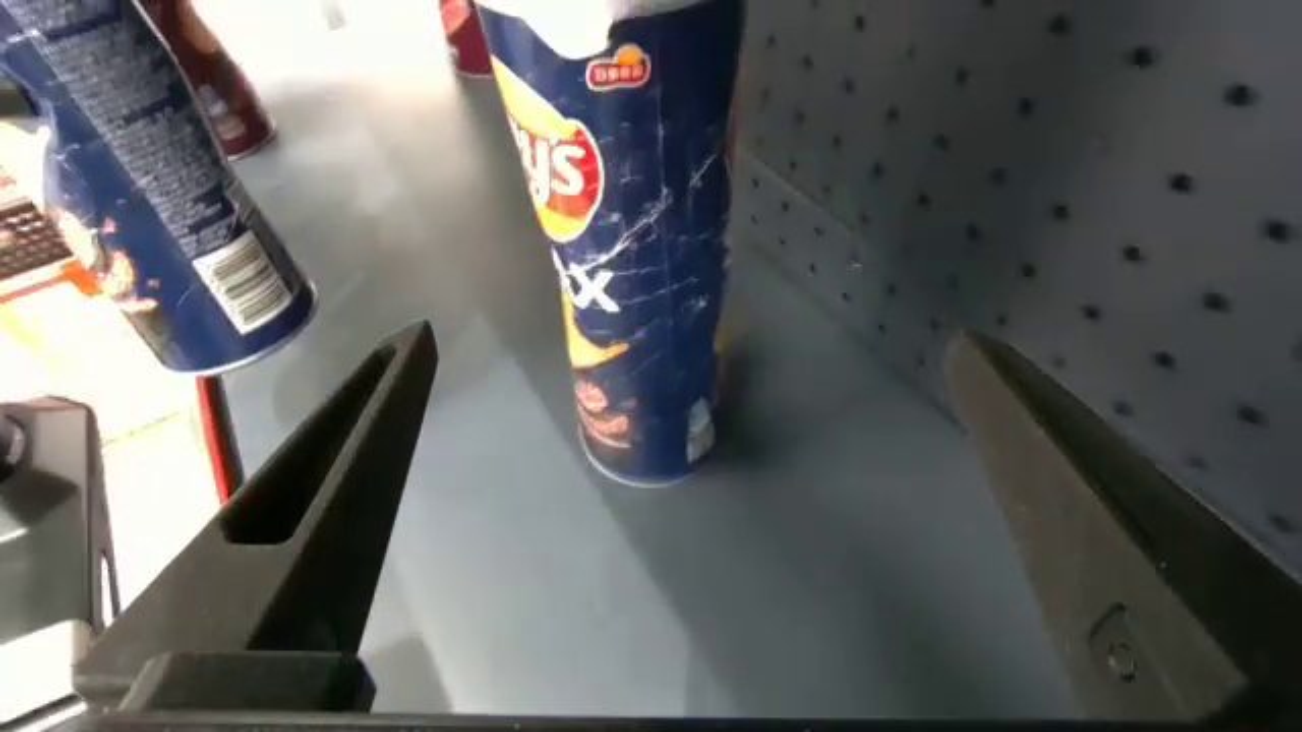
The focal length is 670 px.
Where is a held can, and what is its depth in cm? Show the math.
Location: (163, 206)
Opposite edges: (53, 225), (214, 129)
Apparent size = √((214 − 53)² + (225 − 129)²) = 187 px
Actual size ≈ 6.2 cm
Distance = focal length × actual size / apparent size = 670 × 6.2 / 187 = 22.2 cm
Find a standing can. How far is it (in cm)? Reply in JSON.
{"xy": [631, 265], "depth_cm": 19.3}
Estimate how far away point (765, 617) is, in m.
0.264
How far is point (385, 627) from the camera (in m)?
0.266
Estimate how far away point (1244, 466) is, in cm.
20.8
